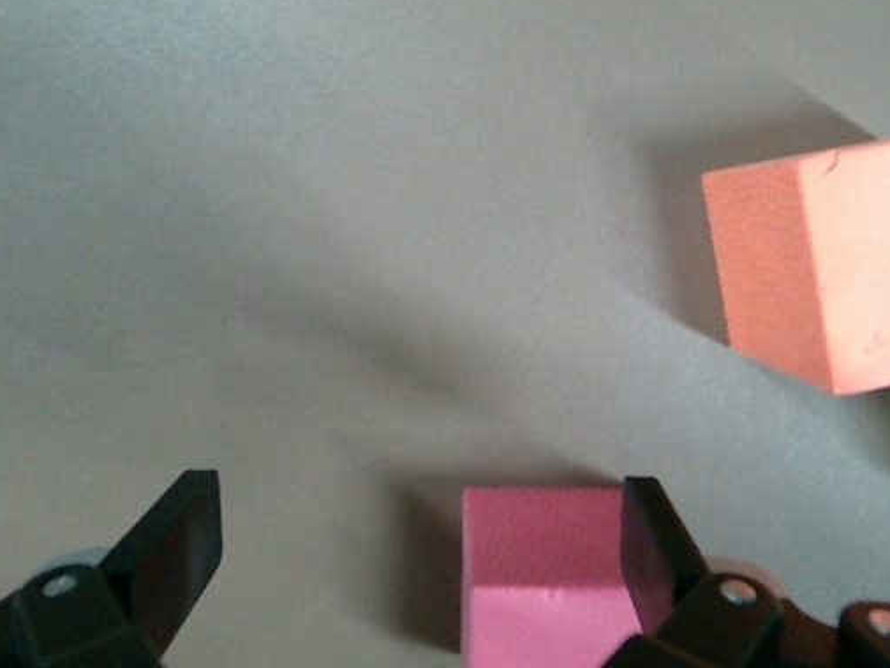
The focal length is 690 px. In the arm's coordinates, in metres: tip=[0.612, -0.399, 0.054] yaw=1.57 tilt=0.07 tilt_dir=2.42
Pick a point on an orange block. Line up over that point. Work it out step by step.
Orange block: pixel (869, 258)
Where the gripper would land: (426, 438)
Offset right in the image ≈ 0.107 m
Offset up in the image ≈ 0.059 m
Image right, in the arm's axes = (cos(yaw), sin(yaw)) = (cos(1.57), sin(1.57)) = (0.001, 1.000)
Image up, in the arm's axes = (-sin(yaw), cos(yaw)) = (-1.000, 0.001)
Move = offset right · image right + offset up · image up = 0.107 · (0.001, 1.000) + 0.059 · (-1.000, 0.001) = (-0.059, 0.107) m
Target = tip + move = (0.612, -0.399) + (-0.059, 0.107) = (0.553, -0.292) m
Distance to move = √((-0.059)² + 0.107²) = 0.122 m
Already lined up (within 0.02 m)? 0.122 ≥ 0.02, so no
